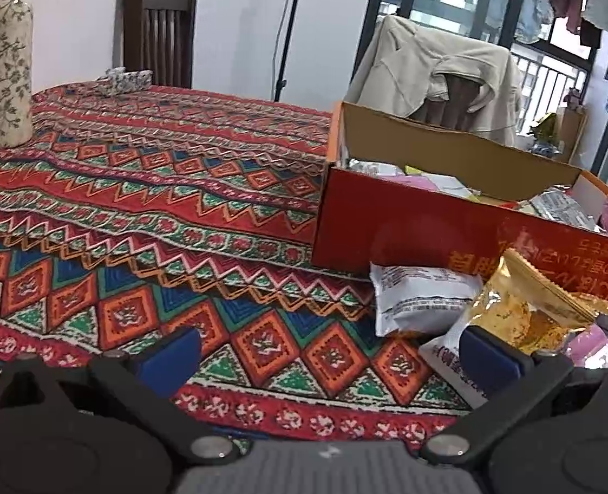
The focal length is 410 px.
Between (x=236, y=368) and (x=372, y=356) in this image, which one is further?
(x=372, y=356)

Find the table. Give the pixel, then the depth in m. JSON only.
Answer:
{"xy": [118, 205], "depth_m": 0.288}

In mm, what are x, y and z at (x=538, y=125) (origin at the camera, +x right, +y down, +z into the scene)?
(2311, -1194, 3402)

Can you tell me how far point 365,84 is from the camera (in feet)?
3.803

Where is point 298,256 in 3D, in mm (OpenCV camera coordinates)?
(-4, 6, 274)

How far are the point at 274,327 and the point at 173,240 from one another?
0.099m

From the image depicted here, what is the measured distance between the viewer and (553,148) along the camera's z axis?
335.2 centimetres

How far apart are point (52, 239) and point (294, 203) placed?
7.77 inches

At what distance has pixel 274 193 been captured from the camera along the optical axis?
354mm

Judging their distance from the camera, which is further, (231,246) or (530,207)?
(530,207)

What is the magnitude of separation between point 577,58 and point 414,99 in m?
3.346

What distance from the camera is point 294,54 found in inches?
65.29

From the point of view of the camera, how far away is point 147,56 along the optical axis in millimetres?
811

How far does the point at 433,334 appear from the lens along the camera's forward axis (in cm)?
21.5

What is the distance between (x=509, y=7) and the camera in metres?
1.638

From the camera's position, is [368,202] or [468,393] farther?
[368,202]

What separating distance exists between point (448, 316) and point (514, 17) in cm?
215.4

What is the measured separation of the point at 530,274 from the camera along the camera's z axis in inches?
7.42
